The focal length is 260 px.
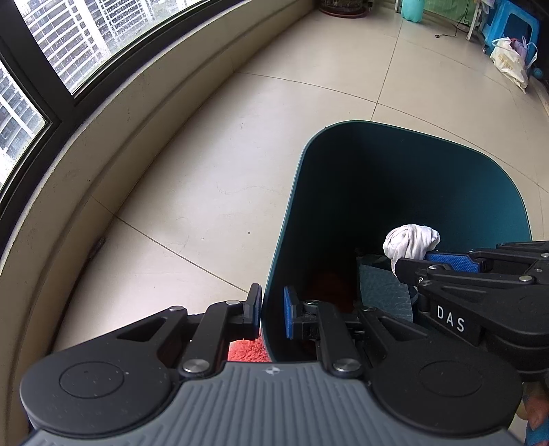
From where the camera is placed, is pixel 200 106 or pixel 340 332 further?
pixel 200 106

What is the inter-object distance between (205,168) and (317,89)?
376 millimetres

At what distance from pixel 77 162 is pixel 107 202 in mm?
125

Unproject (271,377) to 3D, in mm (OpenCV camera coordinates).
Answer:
(0, 38, 56)

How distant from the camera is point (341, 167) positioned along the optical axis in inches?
7.97

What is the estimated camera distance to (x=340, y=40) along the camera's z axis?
75.7 cm

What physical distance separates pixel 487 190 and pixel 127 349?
0.884ft

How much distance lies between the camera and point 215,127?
0.583 metres

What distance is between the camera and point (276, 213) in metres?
0.466

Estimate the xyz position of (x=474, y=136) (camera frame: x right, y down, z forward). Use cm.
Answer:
(56.6, -25.5, 51.6)

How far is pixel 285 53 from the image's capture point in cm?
72.6

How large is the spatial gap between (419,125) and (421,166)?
18.86 inches

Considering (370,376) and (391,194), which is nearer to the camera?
(370,376)

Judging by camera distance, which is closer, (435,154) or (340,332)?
(340,332)

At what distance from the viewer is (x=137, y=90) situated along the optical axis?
429mm

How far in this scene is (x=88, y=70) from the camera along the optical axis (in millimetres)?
355

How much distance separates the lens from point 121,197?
50.9 centimetres

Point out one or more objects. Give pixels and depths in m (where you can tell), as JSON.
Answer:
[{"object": "white bag", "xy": [509, 61]}, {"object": "curved low wall", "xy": [120, 137], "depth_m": 0.445}, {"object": "grey-blue bag", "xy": [385, 292]}, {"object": "dark teal trash bin", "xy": [405, 178], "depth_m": 0.208}]
